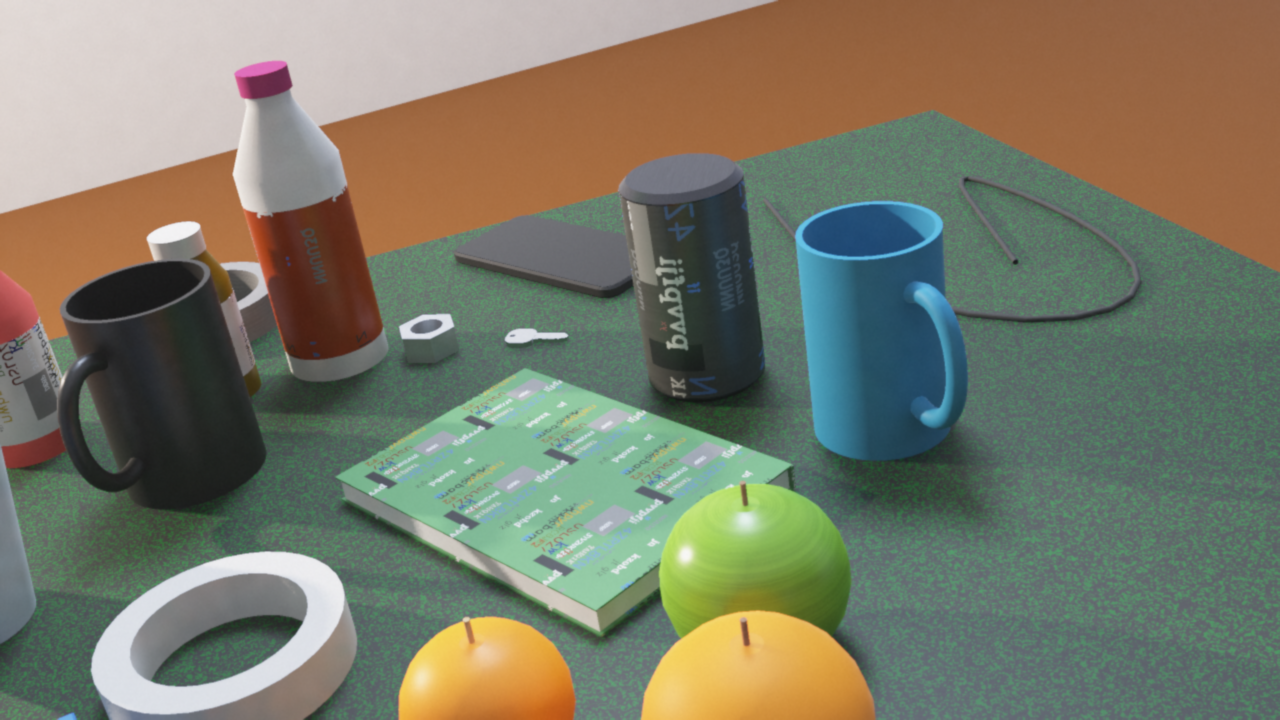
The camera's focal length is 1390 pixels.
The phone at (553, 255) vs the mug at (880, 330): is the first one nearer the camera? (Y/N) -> N
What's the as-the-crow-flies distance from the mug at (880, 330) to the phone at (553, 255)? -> Best guess: 35.2 centimeters.
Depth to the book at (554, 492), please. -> 66.9 centimeters, roughly.
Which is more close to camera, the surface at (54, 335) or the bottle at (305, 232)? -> The bottle at (305, 232), by the look of it.
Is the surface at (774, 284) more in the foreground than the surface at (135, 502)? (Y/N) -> N
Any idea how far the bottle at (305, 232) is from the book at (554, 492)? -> Around 24.4 centimeters, point to point.
